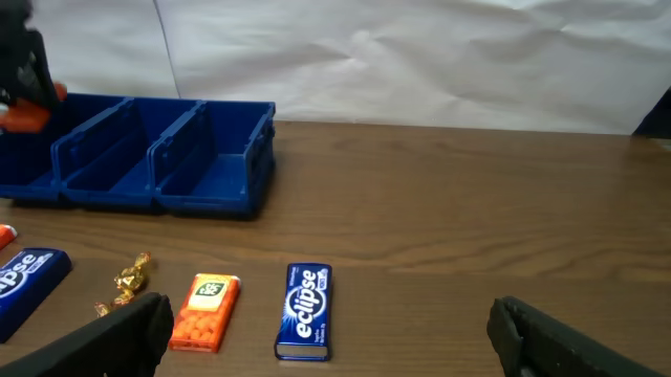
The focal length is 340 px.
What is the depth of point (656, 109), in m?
0.573
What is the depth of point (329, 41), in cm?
52.6
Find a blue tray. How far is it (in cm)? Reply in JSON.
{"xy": [127, 152], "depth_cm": 44.6}
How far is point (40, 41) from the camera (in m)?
0.335
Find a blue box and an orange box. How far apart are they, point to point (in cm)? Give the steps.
Blue box: at (301, 344), depth ≈ 24.0 cm
Orange box: at (201, 320), depth ≈ 26.0 cm
Gap across the image ≈ 7.8 cm
Depth gap = 26.0 − 24.0 = 2.0 cm
Straight-line distance = √(gap across the image² + depth gap²) = √(7.8² + 2.0²) = 8.1 cm
